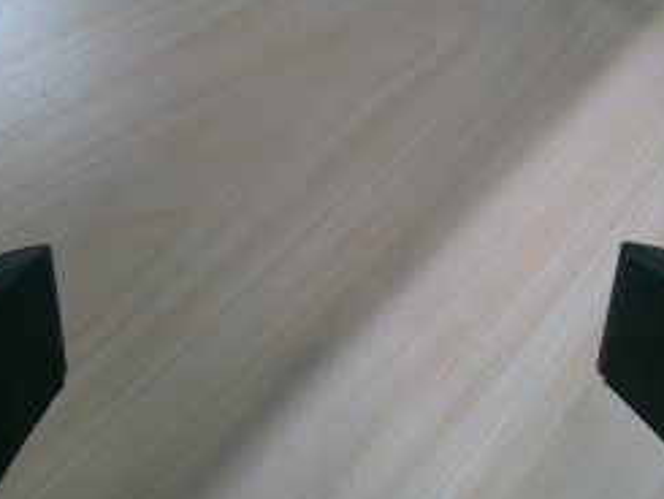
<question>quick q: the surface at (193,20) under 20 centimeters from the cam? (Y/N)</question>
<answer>N</answer>
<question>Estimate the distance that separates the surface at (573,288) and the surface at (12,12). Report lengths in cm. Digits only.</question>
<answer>24.0</answer>
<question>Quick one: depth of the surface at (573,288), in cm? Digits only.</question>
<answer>20.0</answer>
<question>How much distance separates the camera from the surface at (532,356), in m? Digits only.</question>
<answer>0.184</answer>
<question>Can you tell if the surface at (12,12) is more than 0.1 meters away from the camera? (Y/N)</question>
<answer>Y</answer>
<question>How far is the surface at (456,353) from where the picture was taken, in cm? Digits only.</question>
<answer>18.0</answer>
